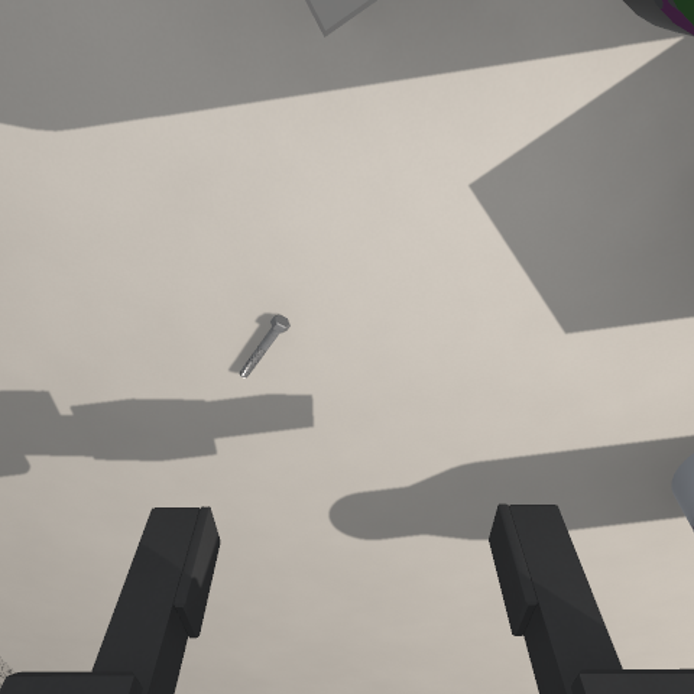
From the jaws, how far left or right is the bolt @ 266,343, in mm? Answer: Looks like 25 millimeters left.
Let me know if the spot at pixel 626,177 or the spot at pixel 365,437 is nearer to the fingertips. Answer: The spot at pixel 365,437 is the nearer one.
Sideways move to line up with the spot at pixel 525,328, please. [mm] Answer: Looks like 48 millimeters right.
